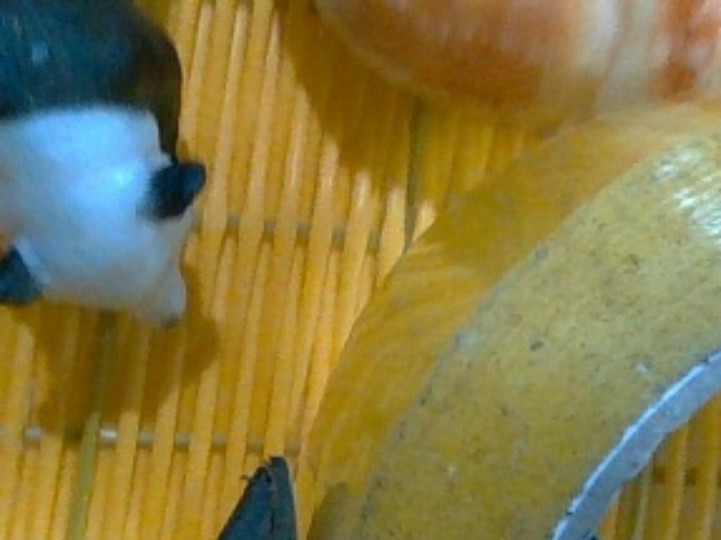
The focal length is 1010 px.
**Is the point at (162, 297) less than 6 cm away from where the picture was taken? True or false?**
False.

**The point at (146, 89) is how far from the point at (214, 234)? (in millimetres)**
approx 41 mm

